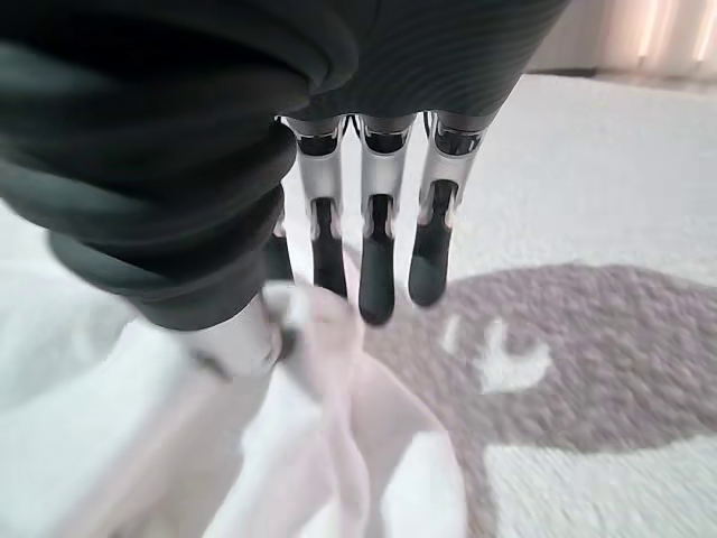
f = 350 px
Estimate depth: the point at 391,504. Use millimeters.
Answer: 118
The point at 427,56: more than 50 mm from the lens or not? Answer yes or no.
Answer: yes
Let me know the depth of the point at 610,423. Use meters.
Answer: 0.135
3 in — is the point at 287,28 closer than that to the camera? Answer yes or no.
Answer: yes
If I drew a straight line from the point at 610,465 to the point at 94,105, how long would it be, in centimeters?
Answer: 17.6
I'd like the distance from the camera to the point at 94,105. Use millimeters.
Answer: 48
